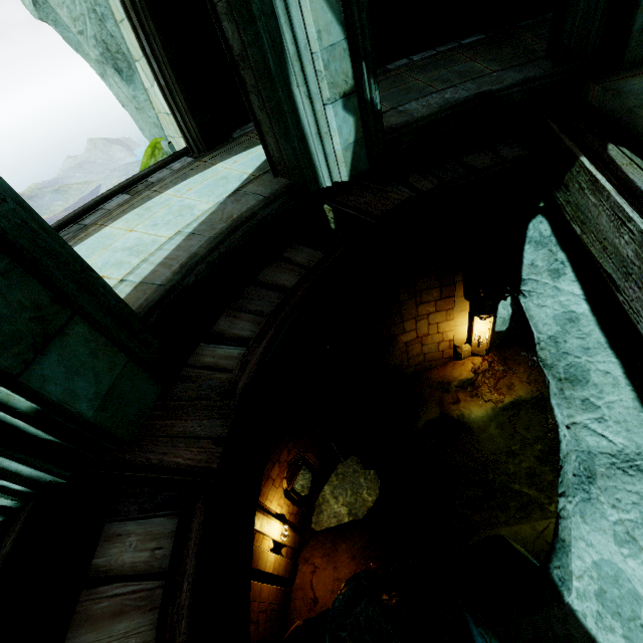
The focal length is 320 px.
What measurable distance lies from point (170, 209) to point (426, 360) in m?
10.1

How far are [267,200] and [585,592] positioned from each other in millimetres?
4413

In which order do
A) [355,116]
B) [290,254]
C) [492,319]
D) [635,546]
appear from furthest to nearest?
1. [492,319]
2. [290,254]
3. [355,116]
4. [635,546]

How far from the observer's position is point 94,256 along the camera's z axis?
393 cm

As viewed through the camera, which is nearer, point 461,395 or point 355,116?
point 355,116

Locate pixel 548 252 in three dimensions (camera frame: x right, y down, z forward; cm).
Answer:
(301, -91, 427)

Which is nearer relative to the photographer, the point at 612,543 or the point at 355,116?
the point at 612,543

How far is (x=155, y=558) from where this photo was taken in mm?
1932

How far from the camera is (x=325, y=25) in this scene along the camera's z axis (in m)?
2.67

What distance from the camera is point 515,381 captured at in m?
11.5

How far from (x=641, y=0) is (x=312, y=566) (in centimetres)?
1479

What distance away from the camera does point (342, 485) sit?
13531mm

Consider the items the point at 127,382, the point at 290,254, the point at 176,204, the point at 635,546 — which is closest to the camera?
the point at 127,382

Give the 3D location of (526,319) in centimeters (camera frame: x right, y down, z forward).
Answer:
(771, -6, 1207)

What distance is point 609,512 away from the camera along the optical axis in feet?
8.45

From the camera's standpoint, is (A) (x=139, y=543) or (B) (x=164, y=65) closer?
(A) (x=139, y=543)

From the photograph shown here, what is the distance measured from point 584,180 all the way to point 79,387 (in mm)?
4197

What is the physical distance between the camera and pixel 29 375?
146cm

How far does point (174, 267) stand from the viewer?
3172 millimetres

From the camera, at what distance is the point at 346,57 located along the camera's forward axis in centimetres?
290

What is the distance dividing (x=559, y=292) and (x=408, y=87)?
3.80 meters

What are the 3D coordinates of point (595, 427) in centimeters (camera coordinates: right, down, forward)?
(256, 99, 301)

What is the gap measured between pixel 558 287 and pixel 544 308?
295mm
